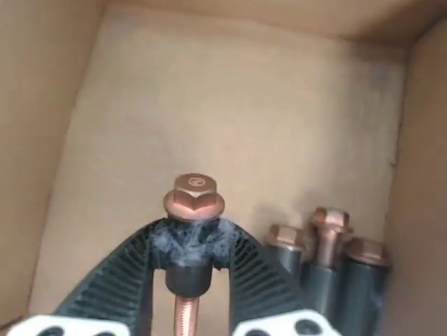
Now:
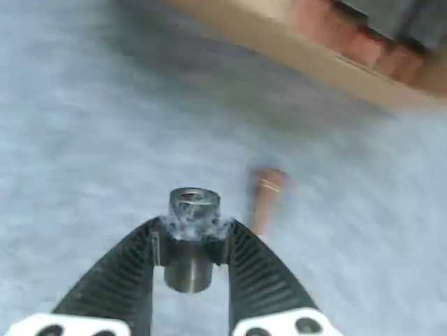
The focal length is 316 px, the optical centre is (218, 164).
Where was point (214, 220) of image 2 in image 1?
moved
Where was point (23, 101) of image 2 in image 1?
out of view
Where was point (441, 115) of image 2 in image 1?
out of view
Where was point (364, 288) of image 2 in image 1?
out of view
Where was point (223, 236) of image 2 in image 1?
moved
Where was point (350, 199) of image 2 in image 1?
out of view
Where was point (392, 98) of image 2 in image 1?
out of view
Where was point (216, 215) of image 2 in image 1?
moved
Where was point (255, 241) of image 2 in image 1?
on the gripper
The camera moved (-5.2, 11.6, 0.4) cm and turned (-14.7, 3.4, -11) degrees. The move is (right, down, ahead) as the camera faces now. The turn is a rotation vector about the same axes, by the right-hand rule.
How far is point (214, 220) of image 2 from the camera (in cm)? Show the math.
In image 1: it moved, so can't triangulate
Estimated depth ≈ 11.3 cm
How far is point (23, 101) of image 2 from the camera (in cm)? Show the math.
In image 1: out of view, so can't triangulate
Estimated depth ≈ 19.0 cm
